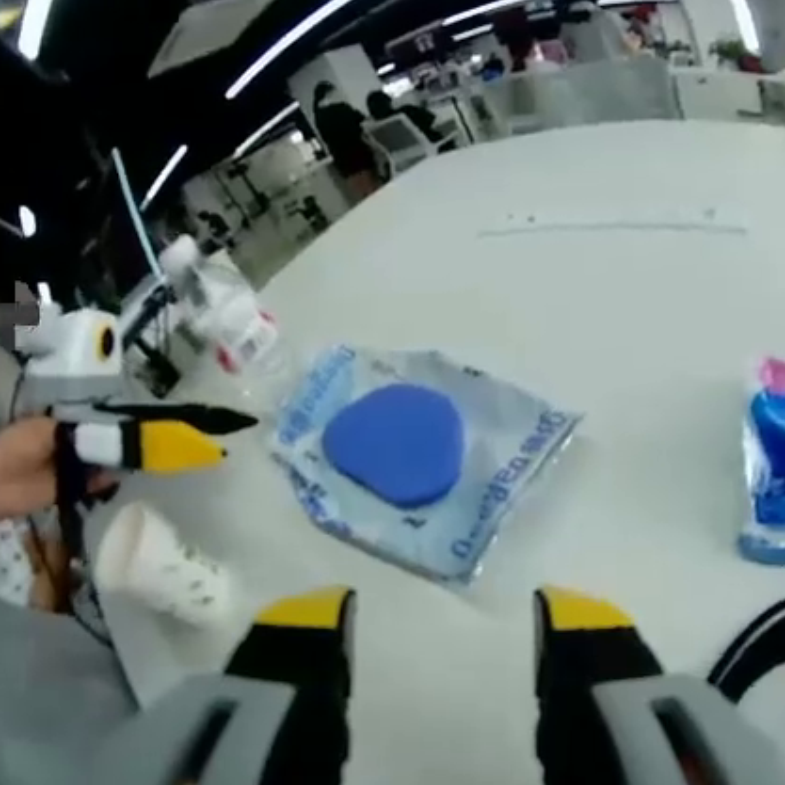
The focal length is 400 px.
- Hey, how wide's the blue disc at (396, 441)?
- The blue disc at (396, 441): about 2.9 inches.
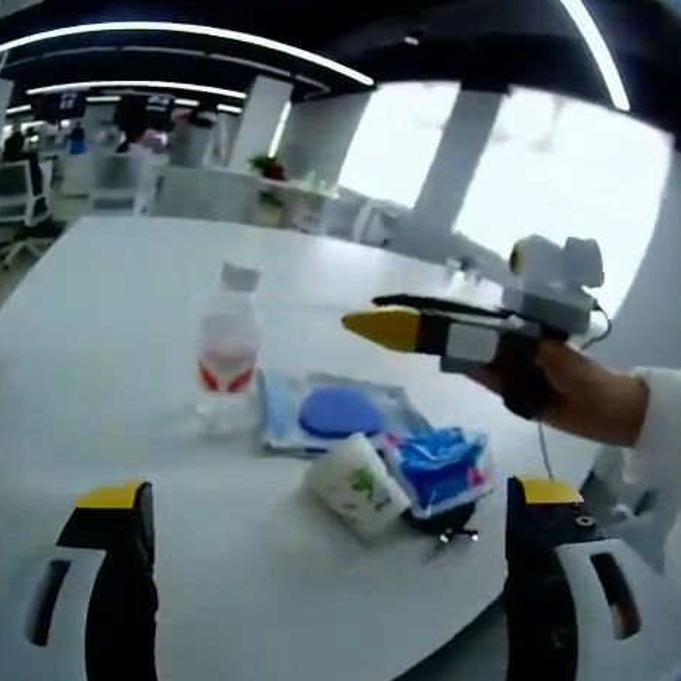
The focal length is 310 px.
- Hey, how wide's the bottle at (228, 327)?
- The bottle at (228, 327): about 2.0 inches.
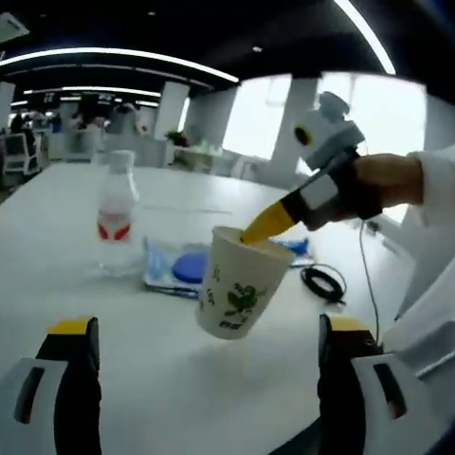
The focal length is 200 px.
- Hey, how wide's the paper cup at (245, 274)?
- The paper cup at (245, 274): about 2.1 inches.
